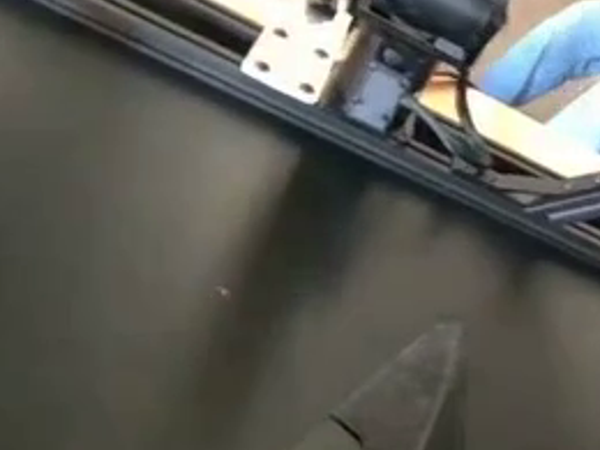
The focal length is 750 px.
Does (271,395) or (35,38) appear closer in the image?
(271,395)

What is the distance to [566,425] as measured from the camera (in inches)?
14.95

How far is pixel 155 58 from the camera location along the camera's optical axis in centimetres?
49.0

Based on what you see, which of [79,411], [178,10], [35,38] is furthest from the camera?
[178,10]

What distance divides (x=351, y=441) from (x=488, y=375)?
1.111ft

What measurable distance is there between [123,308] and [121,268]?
0.023 m

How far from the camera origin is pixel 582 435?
14.94 inches

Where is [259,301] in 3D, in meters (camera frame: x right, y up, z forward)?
(-0.017, -0.037, 0.373)

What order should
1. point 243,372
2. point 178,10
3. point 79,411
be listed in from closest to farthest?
point 79,411
point 243,372
point 178,10

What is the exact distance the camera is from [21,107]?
1.361 ft

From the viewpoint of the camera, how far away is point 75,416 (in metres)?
0.299

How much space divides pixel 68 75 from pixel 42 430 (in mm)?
224

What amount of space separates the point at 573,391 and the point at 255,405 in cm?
18.8

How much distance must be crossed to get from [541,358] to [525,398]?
0.119 feet

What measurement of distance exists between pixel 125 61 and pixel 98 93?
0.132ft

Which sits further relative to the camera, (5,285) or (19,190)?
(19,190)

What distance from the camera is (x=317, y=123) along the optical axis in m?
0.493

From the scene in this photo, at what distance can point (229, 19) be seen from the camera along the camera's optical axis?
0.527 m

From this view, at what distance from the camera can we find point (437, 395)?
0.078 m

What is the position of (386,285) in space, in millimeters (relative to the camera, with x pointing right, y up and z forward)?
(49, -33, 414)

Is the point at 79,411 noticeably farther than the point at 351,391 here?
No

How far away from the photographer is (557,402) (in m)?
0.391

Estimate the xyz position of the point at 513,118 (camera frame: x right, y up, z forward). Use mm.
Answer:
(178, 89, 605)
